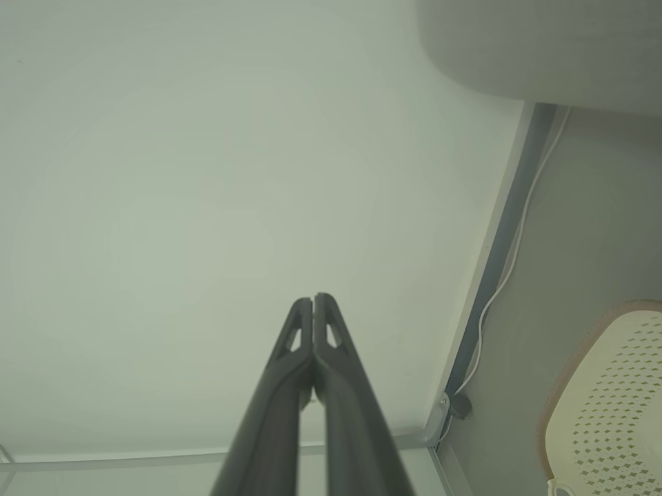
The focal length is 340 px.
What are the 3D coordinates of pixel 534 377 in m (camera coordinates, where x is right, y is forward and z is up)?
(0.404, 0.675, -0.257)

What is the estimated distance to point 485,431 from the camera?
2.712 ft

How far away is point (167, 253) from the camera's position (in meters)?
0.65

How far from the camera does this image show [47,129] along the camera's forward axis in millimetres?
531

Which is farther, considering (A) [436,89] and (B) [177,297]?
(B) [177,297]

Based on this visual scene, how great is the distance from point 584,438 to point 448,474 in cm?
61.3

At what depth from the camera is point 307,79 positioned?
0.57 metres

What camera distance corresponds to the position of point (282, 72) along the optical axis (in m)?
0.56

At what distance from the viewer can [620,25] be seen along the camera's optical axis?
6.90 inches

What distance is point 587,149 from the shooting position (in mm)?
585

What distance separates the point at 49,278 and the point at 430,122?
2.578ft

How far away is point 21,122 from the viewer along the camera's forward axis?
519 millimetres

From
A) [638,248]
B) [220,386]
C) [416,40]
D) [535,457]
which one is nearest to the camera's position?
[638,248]

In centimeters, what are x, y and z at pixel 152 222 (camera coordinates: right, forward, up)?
(-33.6, 62.2, 4.9)

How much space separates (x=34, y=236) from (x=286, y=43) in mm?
566

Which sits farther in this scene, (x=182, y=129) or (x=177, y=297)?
(x=177, y=297)

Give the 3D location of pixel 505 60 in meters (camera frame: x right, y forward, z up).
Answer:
(0.135, 0.279, 0.145)

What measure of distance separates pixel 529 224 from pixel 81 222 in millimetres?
866

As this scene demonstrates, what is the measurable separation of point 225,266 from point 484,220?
549mm

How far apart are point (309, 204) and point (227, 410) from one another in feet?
1.97

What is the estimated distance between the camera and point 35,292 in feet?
2.09

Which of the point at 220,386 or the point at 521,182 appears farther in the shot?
the point at 220,386

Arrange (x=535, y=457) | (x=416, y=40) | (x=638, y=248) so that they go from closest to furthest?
(x=638, y=248)
(x=416, y=40)
(x=535, y=457)
